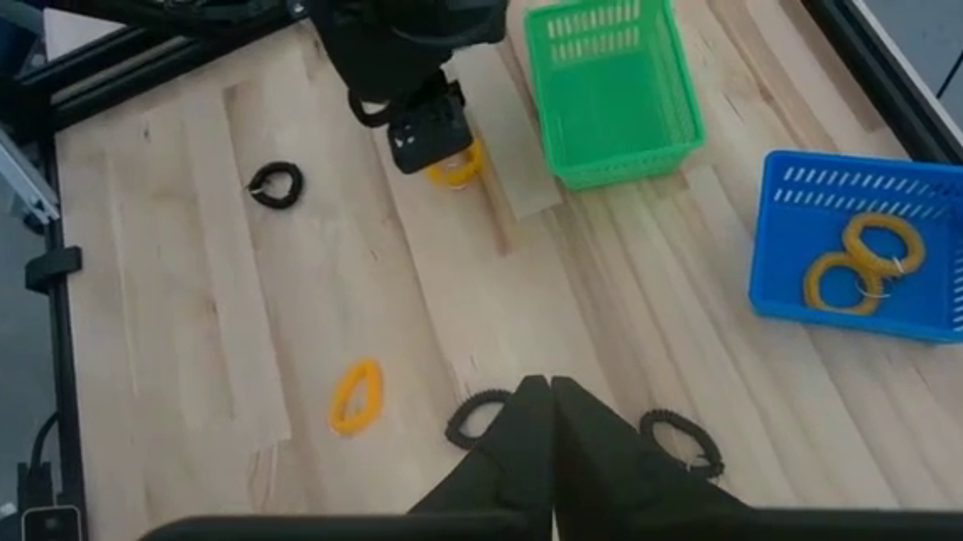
Q: Moving the center of a region of interest from the orange keychain seen at 345,423 over to the black spring keychain seen at 680,425, is the horizontal move to the right or left? Format: JSON
A: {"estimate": "right"}
Q: After trading the spots of the black spring keychain seen at 680,425 and the orange keychain seen at 345,423, which way would the black spring keychain seen at 680,425 have moved in the picture, left or right? Format: JSON
A: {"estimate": "left"}
Q: Which of the image's two halves, right or left, should you print if you want the blue basket seen at 958,303 in the print? Format: JSON
A: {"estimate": "right"}
